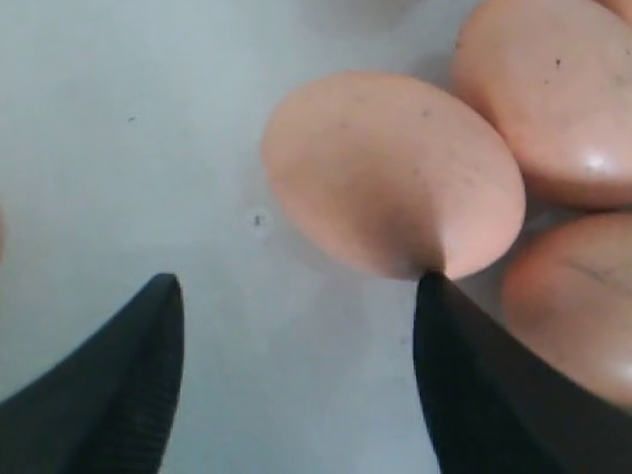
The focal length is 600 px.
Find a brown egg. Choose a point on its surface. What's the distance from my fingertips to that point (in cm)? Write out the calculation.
Where the fingertips would meet: pixel (306, 315), depth ≈ 12.0 cm
Brown egg: pixel (390, 173), depth ≈ 11.6 cm
Ahead = object depth - fingertip depth = 11.6 - 12.0 = -0.4 cm
Right of the fingertips ≈ 1.6 cm
Down from the fingertips ≈ -2.8 cm
Total distance = √(ahead² + right² + down²) = √((-0.4)² + 1.6² + (-2.8)²) = 3.2 cm
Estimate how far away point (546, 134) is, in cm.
12.6
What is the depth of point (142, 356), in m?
0.087
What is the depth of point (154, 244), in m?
0.147
